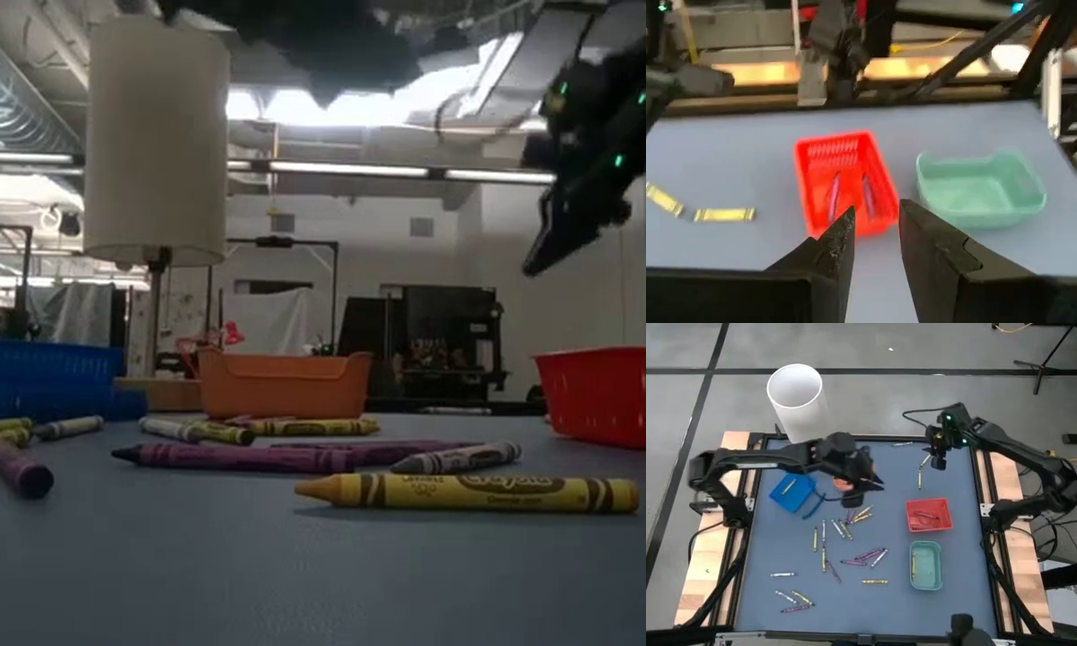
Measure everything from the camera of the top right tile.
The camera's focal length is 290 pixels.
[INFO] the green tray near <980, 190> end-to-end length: 6.3 inches
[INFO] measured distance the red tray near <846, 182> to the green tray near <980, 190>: 7.9 inches
